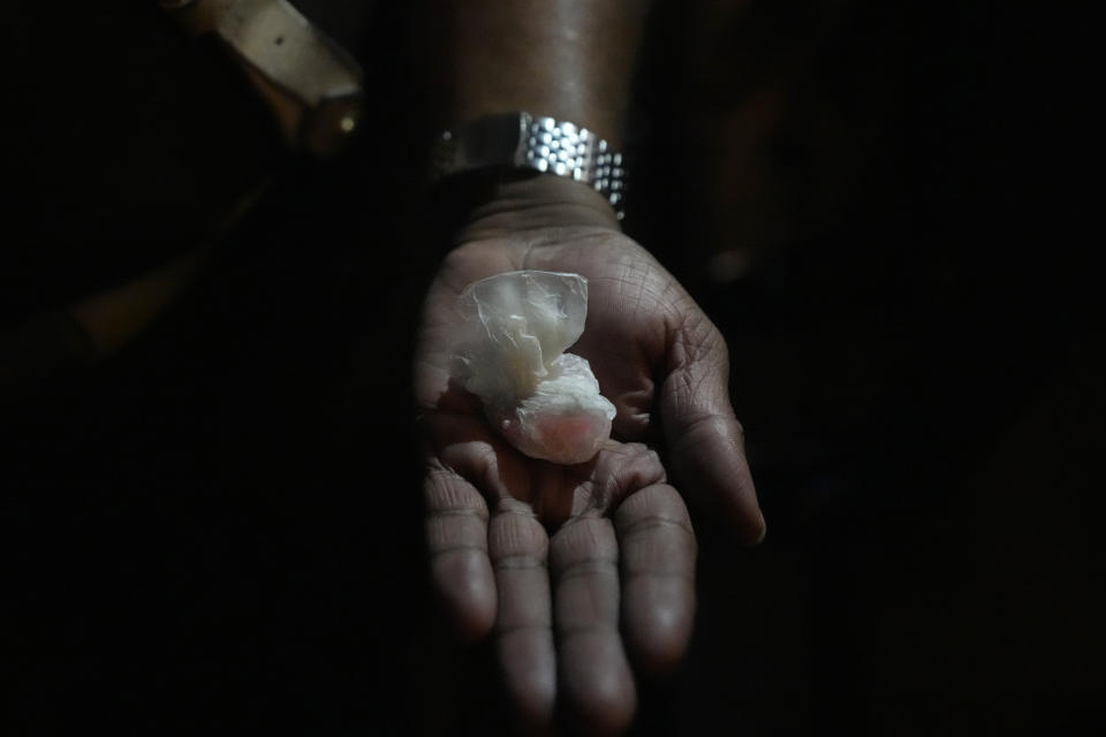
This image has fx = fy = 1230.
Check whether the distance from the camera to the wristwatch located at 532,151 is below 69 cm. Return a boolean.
True
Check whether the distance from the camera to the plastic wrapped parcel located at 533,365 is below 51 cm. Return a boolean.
True
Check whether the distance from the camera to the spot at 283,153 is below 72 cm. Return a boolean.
True
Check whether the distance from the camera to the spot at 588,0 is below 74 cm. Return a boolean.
True
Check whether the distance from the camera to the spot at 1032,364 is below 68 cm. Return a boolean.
True
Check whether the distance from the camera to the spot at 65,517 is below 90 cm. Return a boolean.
True
